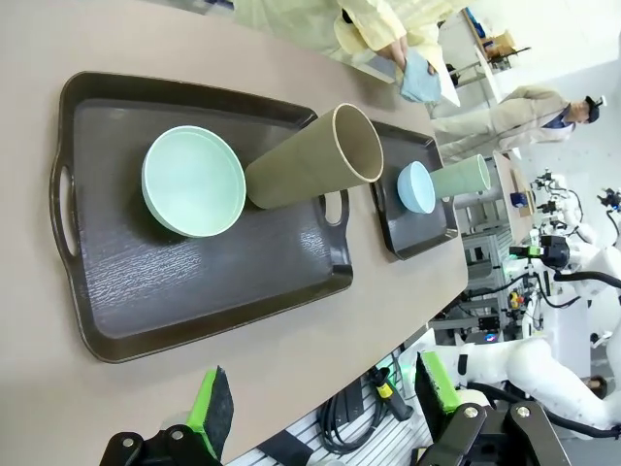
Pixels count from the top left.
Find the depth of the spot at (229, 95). The camera is separated from the spot at (229, 95) by 41.7 centimetres.
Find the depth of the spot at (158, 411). The camera is separated from the spot at (158, 411) by 30.6 centimetres.
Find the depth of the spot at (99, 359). The camera is separated from the spot at (99, 359) by 25.6 centimetres.
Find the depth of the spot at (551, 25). The camera is separated from the spot at (551, 25) by 266.2 centimetres.
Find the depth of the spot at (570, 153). The camera is separated from the spot at (570, 153) by 342.0 centimetres.
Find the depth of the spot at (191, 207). The camera is separated from the spot at (191, 207) by 36.7 centimetres.
